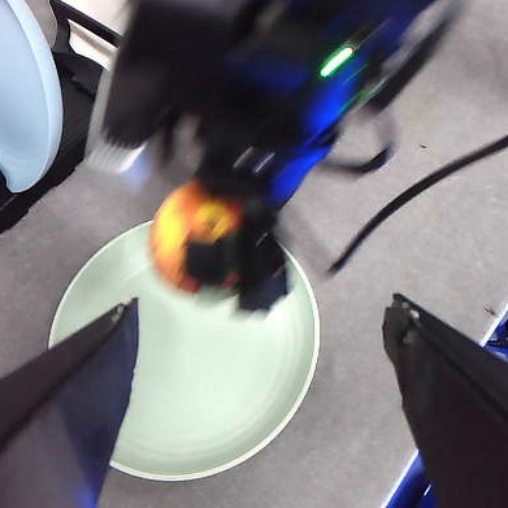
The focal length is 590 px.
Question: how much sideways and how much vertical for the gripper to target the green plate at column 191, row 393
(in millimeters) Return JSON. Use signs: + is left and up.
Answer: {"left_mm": 53, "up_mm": -215}

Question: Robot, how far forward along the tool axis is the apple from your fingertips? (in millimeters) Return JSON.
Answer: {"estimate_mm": 160}

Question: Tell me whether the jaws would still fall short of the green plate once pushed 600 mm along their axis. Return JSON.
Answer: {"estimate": false}

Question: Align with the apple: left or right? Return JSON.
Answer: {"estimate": "left"}

